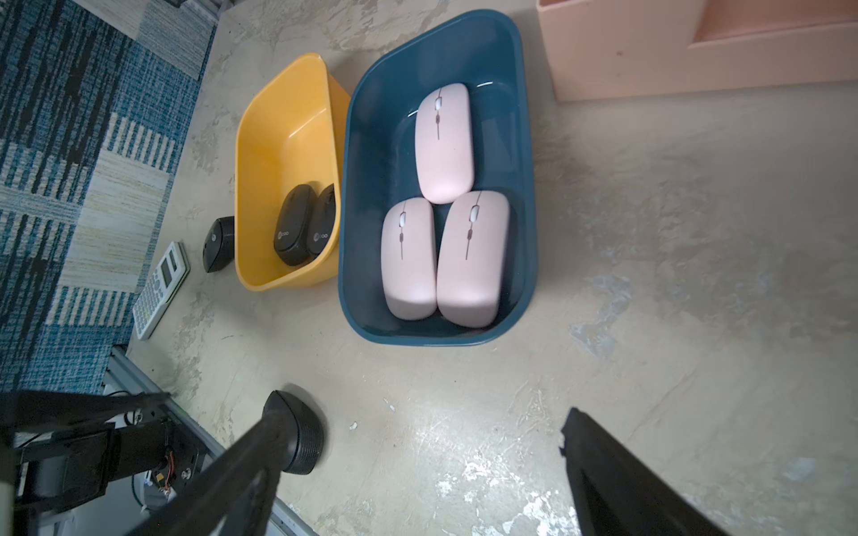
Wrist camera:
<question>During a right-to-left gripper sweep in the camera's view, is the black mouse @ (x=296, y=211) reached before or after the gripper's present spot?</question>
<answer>After</answer>
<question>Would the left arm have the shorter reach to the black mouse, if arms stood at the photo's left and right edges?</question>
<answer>Yes</answer>
